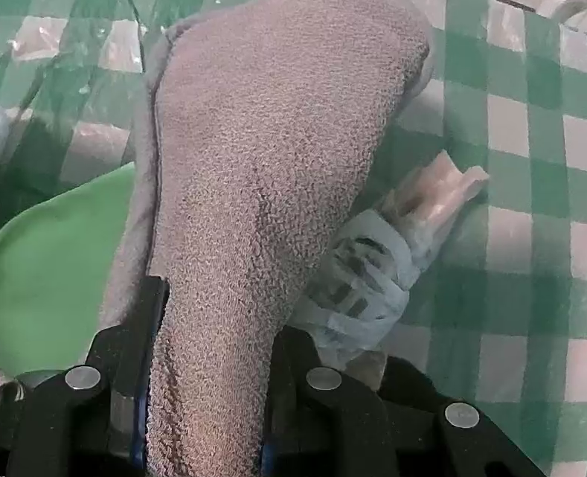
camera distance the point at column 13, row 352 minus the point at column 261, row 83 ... 5cm
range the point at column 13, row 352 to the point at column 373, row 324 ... 15cm
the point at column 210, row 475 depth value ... 8cm
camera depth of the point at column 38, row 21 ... 22cm
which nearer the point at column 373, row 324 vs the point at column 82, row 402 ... the point at column 82, row 402
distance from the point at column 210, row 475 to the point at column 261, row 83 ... 10cm
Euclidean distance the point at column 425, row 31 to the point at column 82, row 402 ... 14cm
